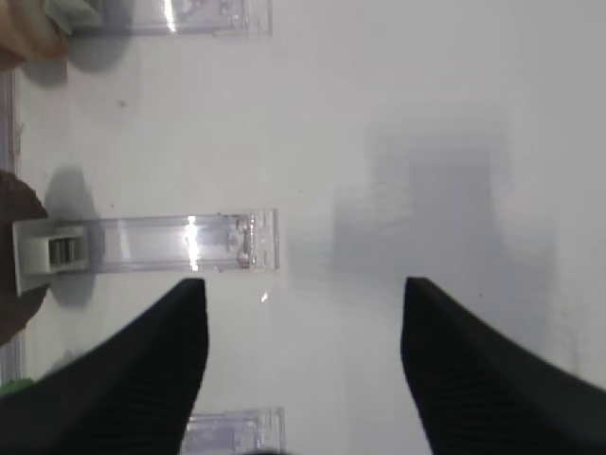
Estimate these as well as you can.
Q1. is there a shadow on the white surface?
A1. Yes, on the right side

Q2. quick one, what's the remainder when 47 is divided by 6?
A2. The remainder is 5, since 6 times 7 is 42.

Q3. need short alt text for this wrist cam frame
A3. Two dark gripper fingers over a white surface with clear plastic strips along the left side.

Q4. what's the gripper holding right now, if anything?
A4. Nothing, its jaws look empty

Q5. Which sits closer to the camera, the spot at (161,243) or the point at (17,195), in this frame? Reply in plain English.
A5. Closer: the point at (17,195)

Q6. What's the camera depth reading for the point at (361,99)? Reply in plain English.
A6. I'd say 29.3 cm.

